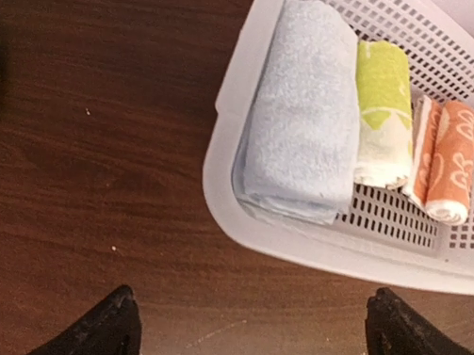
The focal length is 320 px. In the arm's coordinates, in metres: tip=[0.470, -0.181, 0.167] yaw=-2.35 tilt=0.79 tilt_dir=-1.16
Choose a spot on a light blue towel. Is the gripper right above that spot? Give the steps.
Light blue towel: at (303, 129)
Where the gripper would land: (184, 264)
Gap right in the picture ≈ 0.071 m
Gap up in the picture ≈ 0.099 m
Picture right, in the arm's axes = (cos(yaw), sin(yaw)) = (cos(-2.35), sin(-2.35)) = (-0.703, -0.711)
Picture up, in the arm's axes = (-sin(yaw), cos(yaw)) = (0.711, -0.703)
Move = gap right × picture right + gap up × picture up = 0.071 × (-0.703, -0.711) + 0.099 × (0.711, -0.703) = (0.020, -0.120) m
Target = tip + move = (0.470, -0.181) + (0.020, -0.120) = (0.490, -0.301) m
Distance to move = √(0.020² + (-0.120)²) = 0.122 m
Lined up (within 0.02 m)? 0.122 ≥ 0.02, so no
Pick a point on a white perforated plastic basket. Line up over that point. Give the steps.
White perforated plastic basket: at (385, 242)
Where the gripper would land: (184, 264)
Gap right in the picture ≈ 0.202 m
Gap up in the picture ≈ 0.011 m
Picture right, in the arm's axes = (cos(yaw), sin(yaw)) = (cos(-2.35), sin(-2.35)) = (-0.703, -0.711)
Picture up, in the arm's axes = (-sin(yaw), cos(yaw)) = (0.711, -0.703)
Move = gap right × picture right + gap up × picture up = 0.202 × (-0.703, -0.711) + 0.011 × (0.711, -0.703) = (-0.134, -0.151) m
Target = tip + move = (0.470, -0.181) + (-0.134, -0.151) = (0.336, -0.332) m
Distance to move = √((-0.134)² + (-0.151)²) = 0.202 m
Lined up to begin with (within 0.02 m)? 0.202 ≥ 0.02, so no
